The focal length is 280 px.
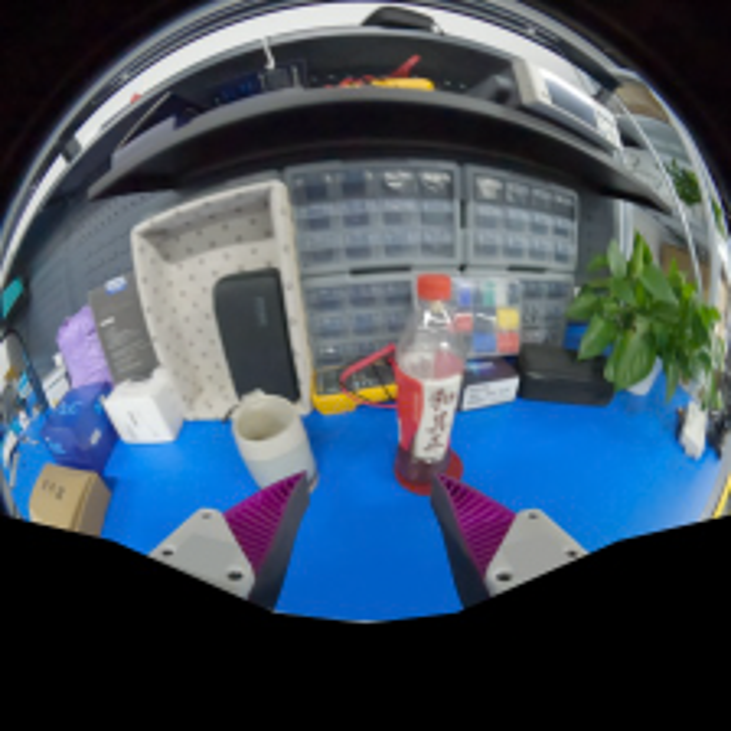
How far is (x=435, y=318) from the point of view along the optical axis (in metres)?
0.22

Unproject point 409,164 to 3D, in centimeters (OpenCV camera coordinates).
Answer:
(6.5, -30.6, 35.6)

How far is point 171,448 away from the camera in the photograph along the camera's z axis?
37.5 centimetres

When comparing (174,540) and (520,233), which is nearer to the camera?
(174,540)

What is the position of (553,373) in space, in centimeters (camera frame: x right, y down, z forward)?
(29.7, 1.6, 38.5)

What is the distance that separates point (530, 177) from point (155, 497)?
2.608 feet

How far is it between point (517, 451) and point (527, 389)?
123mm

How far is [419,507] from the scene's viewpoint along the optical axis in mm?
287

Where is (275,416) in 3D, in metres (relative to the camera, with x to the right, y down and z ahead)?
(-0.106, 0.061, 0.316)

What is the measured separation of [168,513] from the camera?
264mm

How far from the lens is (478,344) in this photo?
0.44m

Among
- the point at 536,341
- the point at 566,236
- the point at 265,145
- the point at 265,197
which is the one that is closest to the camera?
the point at 265,197

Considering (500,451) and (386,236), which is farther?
(386,236)

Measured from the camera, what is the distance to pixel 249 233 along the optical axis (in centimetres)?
37.3

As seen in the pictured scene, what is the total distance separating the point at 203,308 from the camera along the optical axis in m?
0.42

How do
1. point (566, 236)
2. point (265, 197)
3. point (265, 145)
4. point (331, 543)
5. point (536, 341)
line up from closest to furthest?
1. point (331, 543)
2. point (265, 197)
3. point (265, 145)
4. point (566, 236)
5. point (536, 341)

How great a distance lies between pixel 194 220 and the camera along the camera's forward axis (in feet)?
1.10

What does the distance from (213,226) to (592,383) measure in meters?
0.66

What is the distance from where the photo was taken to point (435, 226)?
41.0 cm

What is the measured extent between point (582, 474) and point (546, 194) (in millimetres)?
475

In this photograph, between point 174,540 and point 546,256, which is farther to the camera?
point 546,256

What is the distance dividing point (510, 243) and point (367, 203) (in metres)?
0.26
